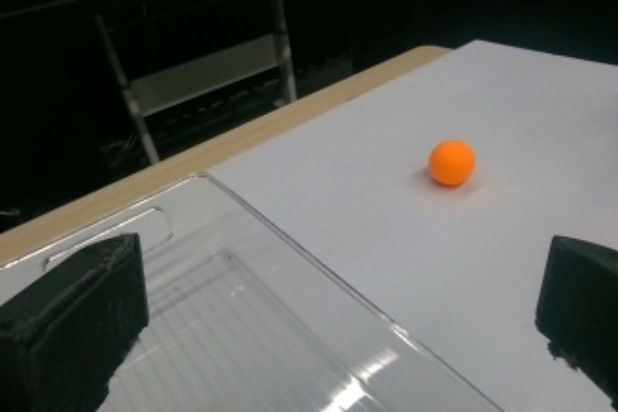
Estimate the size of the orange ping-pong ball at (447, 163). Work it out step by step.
Actual span ≈ 3.9 cm
Endpoints: (428, 163), (475, 163)
Span in pixels = 475 − 428 = 47 px
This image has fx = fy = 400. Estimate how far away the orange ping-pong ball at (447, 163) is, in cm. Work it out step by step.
Distance = focal length × actual span ÷ span in pixels = 400 × 3.9 ÷ 47 = 33.2 cm
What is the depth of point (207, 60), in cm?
173.8
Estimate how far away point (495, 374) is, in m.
0.237
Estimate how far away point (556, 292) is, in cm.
7.4
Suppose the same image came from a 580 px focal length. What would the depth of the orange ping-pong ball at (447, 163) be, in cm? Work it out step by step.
Distance = focal length × actual span ÷ span in pixels = 580 × 3.9 ÷ 47 = 48.1 cm
